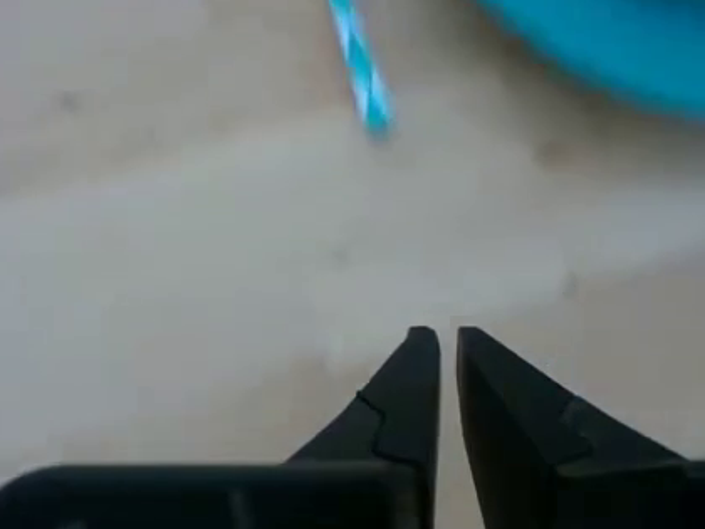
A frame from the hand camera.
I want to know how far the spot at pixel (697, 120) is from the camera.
209 millimeters
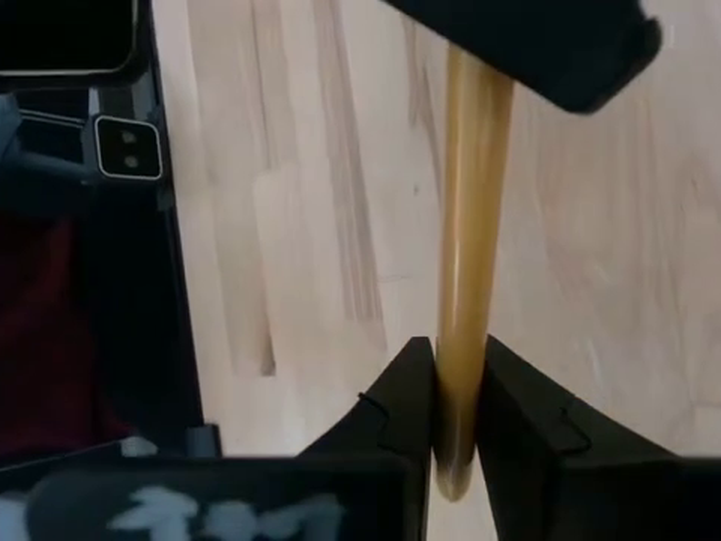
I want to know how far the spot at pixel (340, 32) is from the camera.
273 millimeters
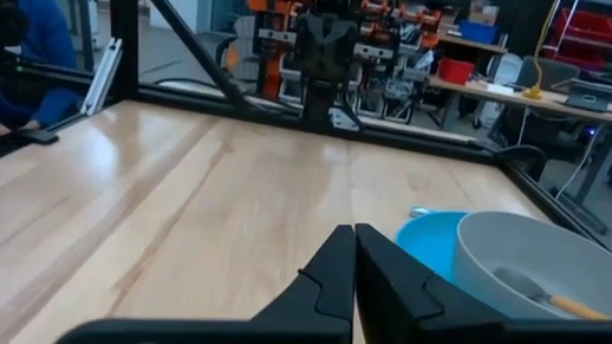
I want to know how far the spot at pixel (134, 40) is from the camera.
673 millimeters
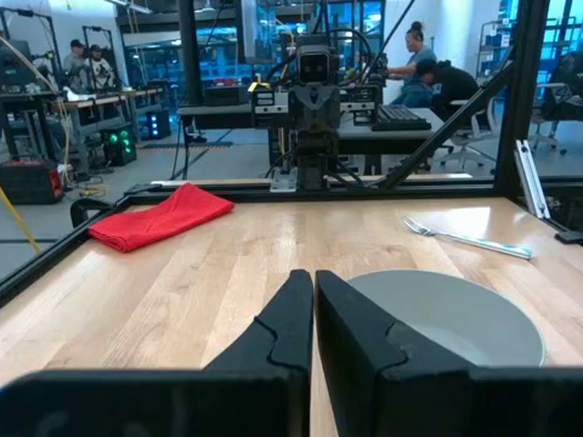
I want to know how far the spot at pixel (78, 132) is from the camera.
4426 millimeters
